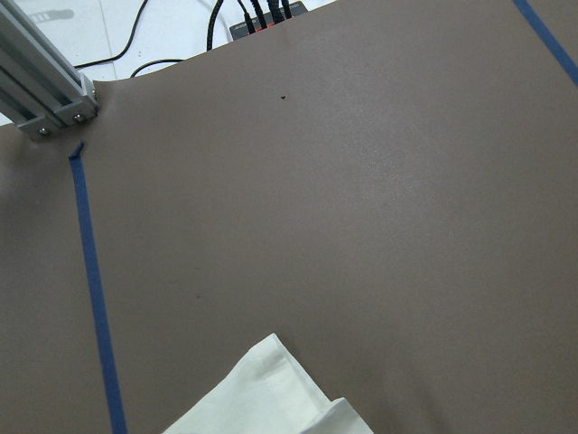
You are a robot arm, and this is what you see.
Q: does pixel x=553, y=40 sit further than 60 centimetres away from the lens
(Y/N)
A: N
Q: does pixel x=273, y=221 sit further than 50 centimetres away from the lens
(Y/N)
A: N
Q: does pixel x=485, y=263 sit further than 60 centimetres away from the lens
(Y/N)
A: N
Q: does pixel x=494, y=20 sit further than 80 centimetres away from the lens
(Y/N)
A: N
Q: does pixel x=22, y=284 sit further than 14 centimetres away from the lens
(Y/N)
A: Y
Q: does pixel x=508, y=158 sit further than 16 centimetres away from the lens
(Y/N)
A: Y
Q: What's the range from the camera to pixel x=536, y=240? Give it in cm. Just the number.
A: 28.1
